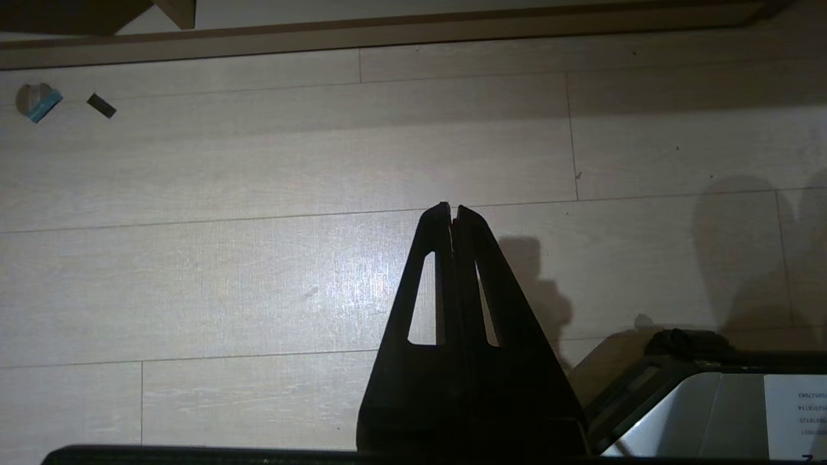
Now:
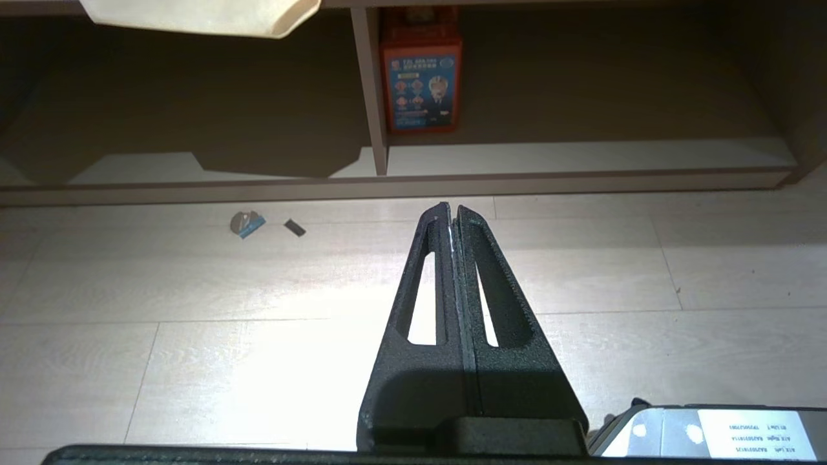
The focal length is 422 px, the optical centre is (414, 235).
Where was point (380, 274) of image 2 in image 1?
[213, 165]
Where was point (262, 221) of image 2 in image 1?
[58, 97]
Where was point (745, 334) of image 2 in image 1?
[644, 228]
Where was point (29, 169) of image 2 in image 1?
out of view
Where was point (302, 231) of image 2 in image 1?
[111, 110]
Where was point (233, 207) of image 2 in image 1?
[16, 78]
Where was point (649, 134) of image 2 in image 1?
out of view
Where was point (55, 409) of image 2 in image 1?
out of view
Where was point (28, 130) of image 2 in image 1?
out of view
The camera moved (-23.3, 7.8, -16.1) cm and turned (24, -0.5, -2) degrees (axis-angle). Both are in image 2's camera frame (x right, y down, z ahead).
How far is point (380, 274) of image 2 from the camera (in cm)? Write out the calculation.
In image 1: (213, 165)
Lens distortion: small
Without the rotation = (213, 165) rotated by (-24, 0.5, 2) degrees = (214, 338)
Parallax in x = 214 - 380 = -166 px
Pixels from centre = 214 - 414 = -200 px
Depth = (focal length * move right - pixels from centre * move ahead) / parallax = (422 * (-23.3) - (-200) * (-16.1)) / (-166) = (-9832.6 - 3220) / (-166) = -13052.6 / (-166) = 78.6 cm
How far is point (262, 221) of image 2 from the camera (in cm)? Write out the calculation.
In image 1: (58, 97)
Lens distortion: small
Without the rotation = (58, 97) rotated by (-24, 0.5, 2) degrees = (83, 267)
Parallax in x = 83 - 262 = -179 px
Pixels from centre = 83 - 414 = -331 px
Depth = (focal length * move right - pixels from centre * move ahead) / parallax = (422 * (-23.3) - (-331) * (-16.1)) / (-179) = (-9832.6 - 5329.1) / (-179) = -15161.7 / (-179) = 84.7 cm
